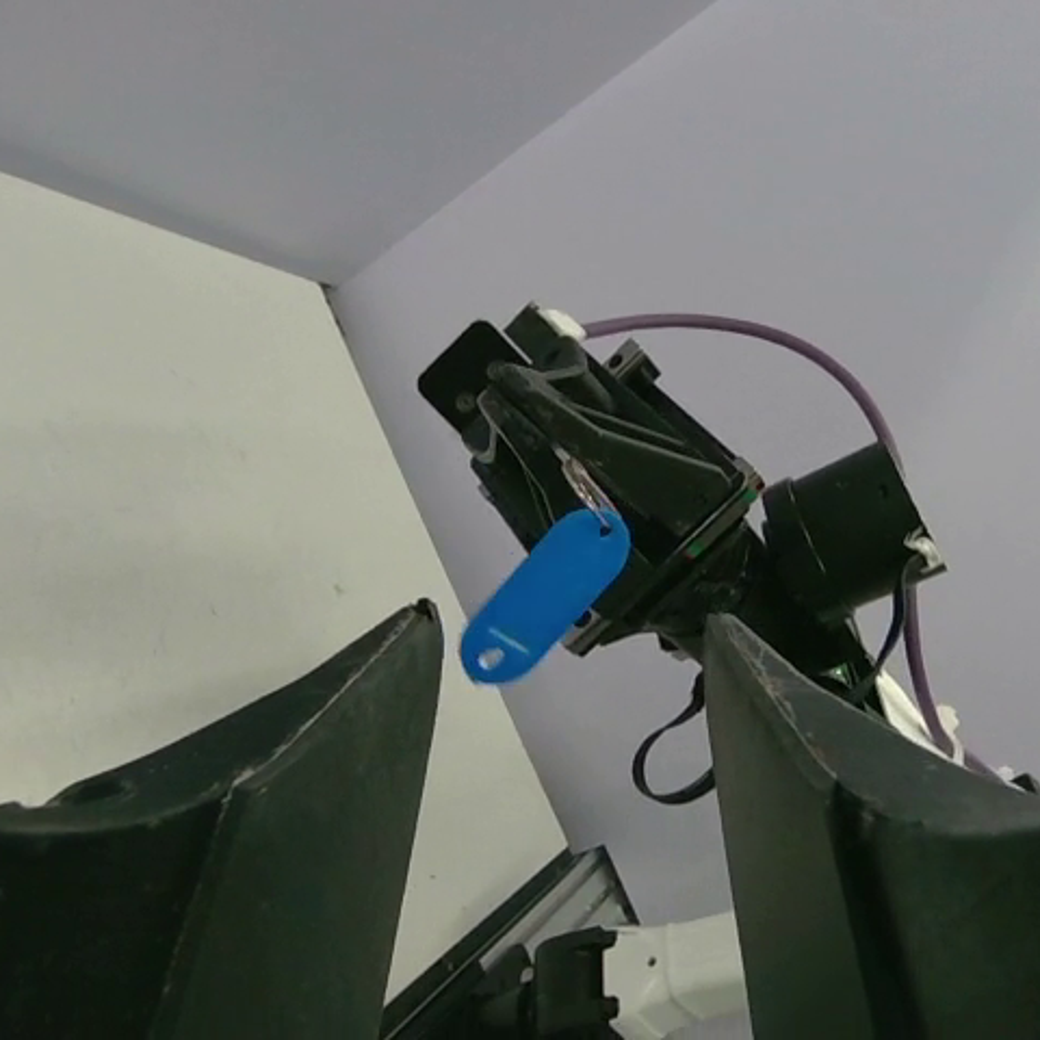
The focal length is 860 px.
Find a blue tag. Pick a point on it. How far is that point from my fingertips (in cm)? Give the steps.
Where the fingertips would meet: at (566, 628), depth ≈ 14.9 cm
Blue tag: at (579, 557), depth ≈ 17.2 cm
Forward = object depth − fingertip depth = 17.2 − 14.9 = 2.3 cm
Right of the fingertips ≈ 0.2 cm
Down from the fingertips ≈ -1.1 cm
Distance = √(forward² + right² + down²) = √(2.3² + 0.2² + (-1.1)²) = 2.6 cm
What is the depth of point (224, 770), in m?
0.079
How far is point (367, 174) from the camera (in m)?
0.898
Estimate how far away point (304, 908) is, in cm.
8.8
